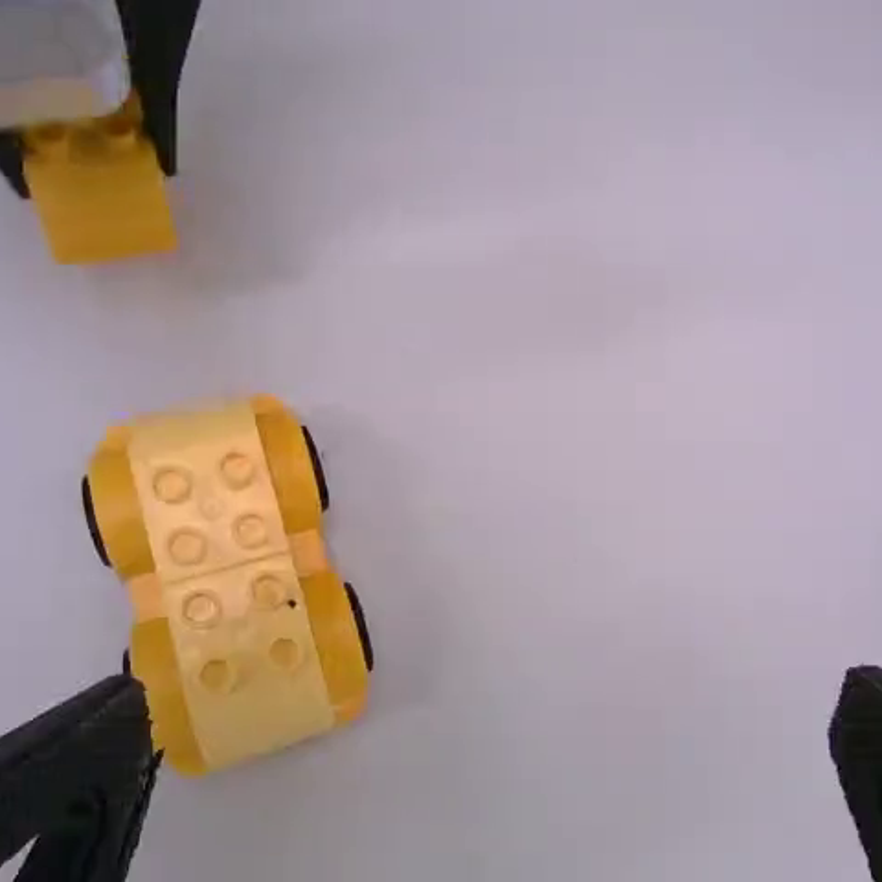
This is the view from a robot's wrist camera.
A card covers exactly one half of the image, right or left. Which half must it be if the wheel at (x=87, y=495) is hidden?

Left

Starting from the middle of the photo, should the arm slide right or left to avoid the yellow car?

Right

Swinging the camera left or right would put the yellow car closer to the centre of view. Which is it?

Left

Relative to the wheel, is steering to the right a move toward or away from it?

Away from

